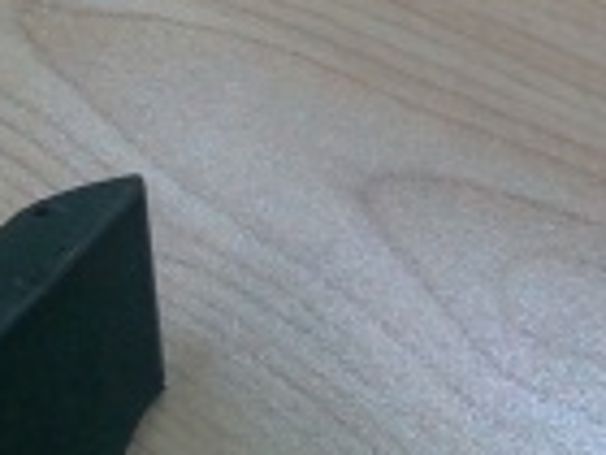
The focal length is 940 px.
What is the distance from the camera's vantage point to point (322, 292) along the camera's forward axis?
10.9 cm

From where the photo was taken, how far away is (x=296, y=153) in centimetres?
11.9

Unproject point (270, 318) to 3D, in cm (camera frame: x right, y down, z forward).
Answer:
(-0.3, 1.0, 10.8)

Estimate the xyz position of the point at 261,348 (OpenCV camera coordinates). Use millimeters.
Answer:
(-4, 13, 107)

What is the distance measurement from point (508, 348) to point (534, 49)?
1.68 inches

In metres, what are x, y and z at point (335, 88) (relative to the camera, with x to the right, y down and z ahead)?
(0.005, -0.018, 0.123)

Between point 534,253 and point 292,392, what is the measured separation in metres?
0.032

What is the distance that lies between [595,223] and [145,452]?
56 mm

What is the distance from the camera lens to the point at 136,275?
3.46 inches

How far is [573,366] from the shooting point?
0.329 ft

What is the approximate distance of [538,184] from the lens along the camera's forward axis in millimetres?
112

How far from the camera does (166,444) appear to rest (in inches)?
4.06

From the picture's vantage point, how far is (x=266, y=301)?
0.110m

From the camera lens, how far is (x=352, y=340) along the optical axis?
0.346 ft

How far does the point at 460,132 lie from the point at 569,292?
25mm

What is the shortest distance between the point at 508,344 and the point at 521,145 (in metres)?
0.027

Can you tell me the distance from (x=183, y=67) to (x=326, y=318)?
42mm

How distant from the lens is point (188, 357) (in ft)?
0.353
